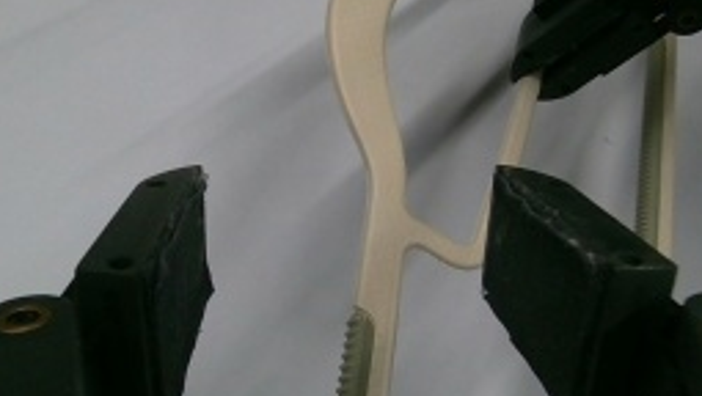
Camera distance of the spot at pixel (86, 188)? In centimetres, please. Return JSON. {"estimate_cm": 20.0}
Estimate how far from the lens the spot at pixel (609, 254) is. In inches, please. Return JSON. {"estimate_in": 3.2}
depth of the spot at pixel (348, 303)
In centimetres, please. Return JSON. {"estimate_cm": 19.6}
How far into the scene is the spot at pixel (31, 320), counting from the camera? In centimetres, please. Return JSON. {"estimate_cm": 7.1}
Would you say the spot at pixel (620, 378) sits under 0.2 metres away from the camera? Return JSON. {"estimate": true}
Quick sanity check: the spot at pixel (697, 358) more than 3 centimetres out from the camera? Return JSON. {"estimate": true}
